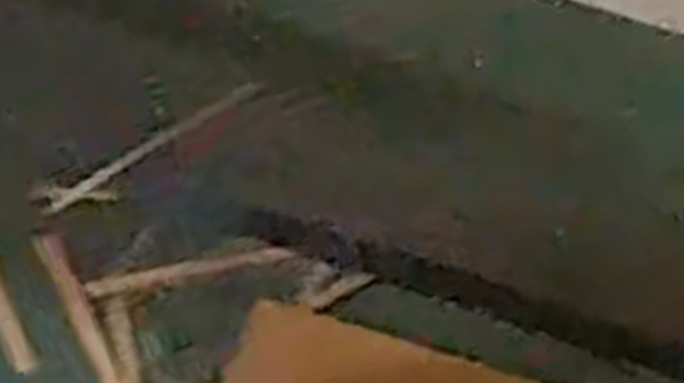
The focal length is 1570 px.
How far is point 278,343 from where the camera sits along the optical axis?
91.2 centimetres

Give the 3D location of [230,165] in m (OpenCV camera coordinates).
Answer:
(-0.066, -0.015, 0.927)

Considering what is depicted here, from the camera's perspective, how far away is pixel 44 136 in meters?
0.931

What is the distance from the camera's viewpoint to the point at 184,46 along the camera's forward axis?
92.6 cm

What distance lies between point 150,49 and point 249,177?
3.70 inches

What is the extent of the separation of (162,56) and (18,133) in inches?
3.81

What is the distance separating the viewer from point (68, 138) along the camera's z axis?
0.930m

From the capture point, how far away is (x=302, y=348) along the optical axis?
2.985ft

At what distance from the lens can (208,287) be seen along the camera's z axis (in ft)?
3.027

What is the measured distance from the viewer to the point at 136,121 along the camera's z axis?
0.930m

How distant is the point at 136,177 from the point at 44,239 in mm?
66

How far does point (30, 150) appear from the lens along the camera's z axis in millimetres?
931

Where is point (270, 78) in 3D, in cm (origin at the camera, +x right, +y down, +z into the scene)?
(-4.1, -6.5, 91.9)

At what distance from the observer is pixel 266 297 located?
36.24 inches

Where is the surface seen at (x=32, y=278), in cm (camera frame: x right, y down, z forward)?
(-18.2, 5.1, 92.7)
